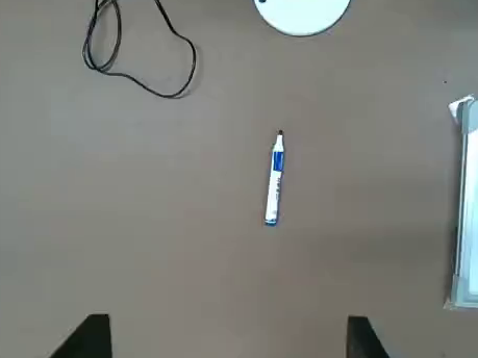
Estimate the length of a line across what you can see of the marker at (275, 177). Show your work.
Actual size ~ 13.8 cm
Endpoints: (270, 225), (280, 130)
Size in pixels = sqrt((280 - 270)**2 + (225 - 130)**2) = 96 px
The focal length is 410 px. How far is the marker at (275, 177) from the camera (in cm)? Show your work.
Distance from the camera = focal length * actual size / size in pixels = 410 * 13.8 / 96 = 58.9 cm
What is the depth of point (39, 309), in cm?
62.6
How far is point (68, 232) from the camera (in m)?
0.612
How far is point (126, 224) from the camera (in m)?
0.607
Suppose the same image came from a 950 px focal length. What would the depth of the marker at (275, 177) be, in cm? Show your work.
Distance from the camera = focal length * actual size / size in pixels = 950 * 13.8 / 96 = 136.6 cm
